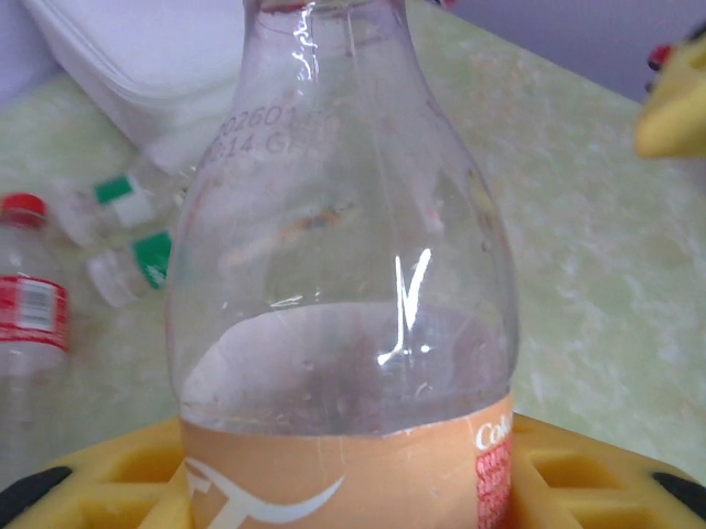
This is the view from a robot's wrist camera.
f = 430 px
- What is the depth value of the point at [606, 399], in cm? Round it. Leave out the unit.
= 33
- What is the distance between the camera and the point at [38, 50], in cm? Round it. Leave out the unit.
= 44
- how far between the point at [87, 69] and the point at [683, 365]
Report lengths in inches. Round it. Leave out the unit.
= 21
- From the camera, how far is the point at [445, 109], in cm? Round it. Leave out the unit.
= 46
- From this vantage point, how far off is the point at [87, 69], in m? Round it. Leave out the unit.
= 0.35
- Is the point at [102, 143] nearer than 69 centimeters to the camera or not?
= Yes.
